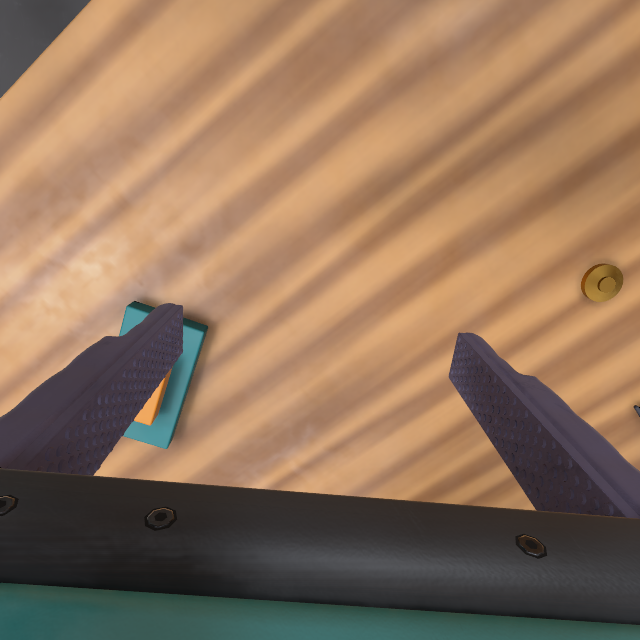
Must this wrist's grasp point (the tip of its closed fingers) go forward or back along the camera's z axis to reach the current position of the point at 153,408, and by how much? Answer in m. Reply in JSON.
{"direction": "forward", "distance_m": 0.177}

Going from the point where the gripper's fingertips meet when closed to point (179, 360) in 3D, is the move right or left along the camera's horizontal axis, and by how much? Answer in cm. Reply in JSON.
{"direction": "left", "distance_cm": 12.6}

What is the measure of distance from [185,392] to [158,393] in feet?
0.095

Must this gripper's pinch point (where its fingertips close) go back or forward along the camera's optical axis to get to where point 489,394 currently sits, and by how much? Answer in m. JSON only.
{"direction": "back", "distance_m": 0.040}

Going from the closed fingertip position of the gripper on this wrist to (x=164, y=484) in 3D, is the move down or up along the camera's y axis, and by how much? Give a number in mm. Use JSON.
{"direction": "down", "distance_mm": 17}

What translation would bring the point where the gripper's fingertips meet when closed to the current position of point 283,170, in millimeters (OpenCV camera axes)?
(-30, -134, 152)

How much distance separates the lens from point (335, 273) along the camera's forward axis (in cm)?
38.8

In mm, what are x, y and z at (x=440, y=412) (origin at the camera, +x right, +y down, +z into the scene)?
(120, 92, 434)

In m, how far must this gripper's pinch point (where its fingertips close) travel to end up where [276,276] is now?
0.190

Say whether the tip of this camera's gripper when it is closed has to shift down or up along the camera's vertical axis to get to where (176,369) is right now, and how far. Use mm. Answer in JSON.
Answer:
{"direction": "down", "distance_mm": 34}

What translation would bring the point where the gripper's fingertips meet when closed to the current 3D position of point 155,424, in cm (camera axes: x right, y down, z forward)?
(-15.6, 8.8, 20.5)

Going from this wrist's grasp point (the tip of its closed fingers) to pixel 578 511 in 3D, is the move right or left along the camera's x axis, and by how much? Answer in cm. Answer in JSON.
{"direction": "right", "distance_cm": 6.5}

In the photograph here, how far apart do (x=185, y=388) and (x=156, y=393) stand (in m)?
0.028

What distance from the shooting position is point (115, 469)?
1.476 ft

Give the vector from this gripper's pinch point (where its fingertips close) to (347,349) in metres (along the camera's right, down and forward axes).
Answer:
(0.026, 0.017, 0.203)

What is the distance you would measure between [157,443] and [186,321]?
12.6 centimetres

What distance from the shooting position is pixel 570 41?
0.333 meters

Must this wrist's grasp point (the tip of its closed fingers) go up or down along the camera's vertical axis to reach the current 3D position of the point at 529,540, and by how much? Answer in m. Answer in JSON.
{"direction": "down", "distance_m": 0.025}

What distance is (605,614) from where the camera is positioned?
0.061 m

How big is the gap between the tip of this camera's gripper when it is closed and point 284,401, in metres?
0.233
